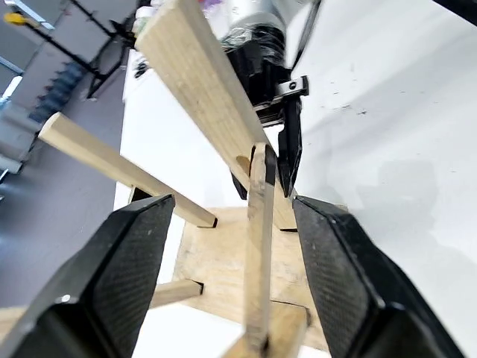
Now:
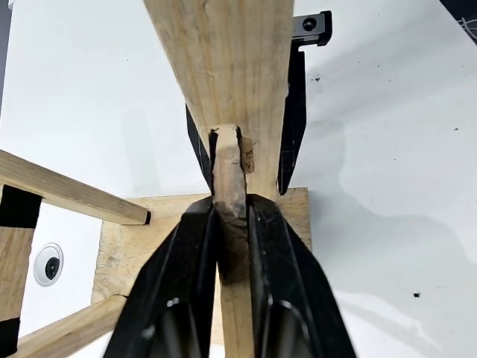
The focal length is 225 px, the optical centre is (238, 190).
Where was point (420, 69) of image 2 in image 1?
[464, 94]
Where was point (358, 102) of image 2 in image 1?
[406, 132]
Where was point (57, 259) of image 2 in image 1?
hidden
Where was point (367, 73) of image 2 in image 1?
[411, 107]
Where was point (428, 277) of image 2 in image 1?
out of view
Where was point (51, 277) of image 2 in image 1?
hidden
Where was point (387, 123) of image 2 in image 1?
[439, 146]
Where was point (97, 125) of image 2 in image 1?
[192, 182]
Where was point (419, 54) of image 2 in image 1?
[460, 81]
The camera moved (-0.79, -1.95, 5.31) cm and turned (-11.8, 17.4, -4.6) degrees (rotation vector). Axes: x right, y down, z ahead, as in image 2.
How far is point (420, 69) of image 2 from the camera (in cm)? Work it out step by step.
Match in image 1: (464, 94)
Lens distortion: small
With the camera's turn undone = (464, 94) rotated by (11.8, -17.4, 4.6) degrees = (377, 77)
Shift in x = 377 - 420 = -43 px
Pixels from centre = 377 - 238 = 139 px
Depth = (focal length × move right - pixels from centre × move ahead) / shift = (225 × (-0.79) - 139 × 5.31) / (-43) = (-177.75 - 738.09) / (-43) = -915.84 / (-43) = 21.3 cm
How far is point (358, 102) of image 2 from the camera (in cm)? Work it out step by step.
Match in image 1: (406, 132)
Lens distortion: small
With the camera's turn undone = (406, 132) rotated by (11.8, -17.4, 4.6) degrees = (329, 103)
Shift in x = 329 - 358 = -29 px
Pixels from centre = 329 - 238 = 91 px
Depth = (focal length × move right - pixels from centre × move ahead) / shift = (225 × (-0.79) - 91 × 5.31) / (-29) = (-177.75 - 483.21) / (-29) = -660.96 / (-29) = 22.8 cm
